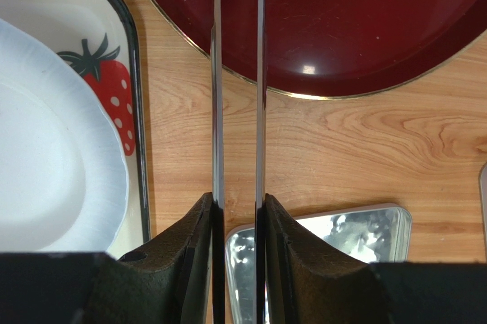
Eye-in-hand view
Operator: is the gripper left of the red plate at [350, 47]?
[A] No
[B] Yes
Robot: B
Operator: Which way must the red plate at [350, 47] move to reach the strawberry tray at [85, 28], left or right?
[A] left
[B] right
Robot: A
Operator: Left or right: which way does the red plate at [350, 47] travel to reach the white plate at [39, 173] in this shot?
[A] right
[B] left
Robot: B
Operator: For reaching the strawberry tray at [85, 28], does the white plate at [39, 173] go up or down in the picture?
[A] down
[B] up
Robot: B
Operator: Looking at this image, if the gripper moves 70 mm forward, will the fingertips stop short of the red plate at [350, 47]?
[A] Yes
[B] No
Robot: A
